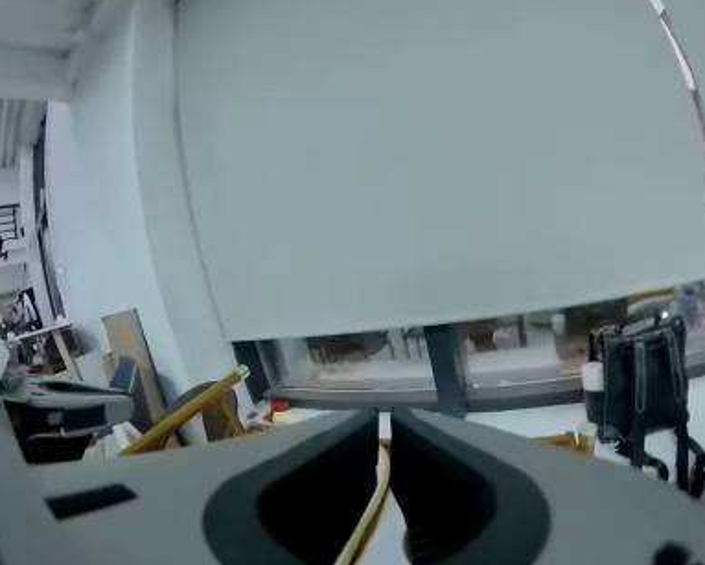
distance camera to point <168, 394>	120.5 cm
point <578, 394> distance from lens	67.5 cm
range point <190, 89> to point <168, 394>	141.0 cm
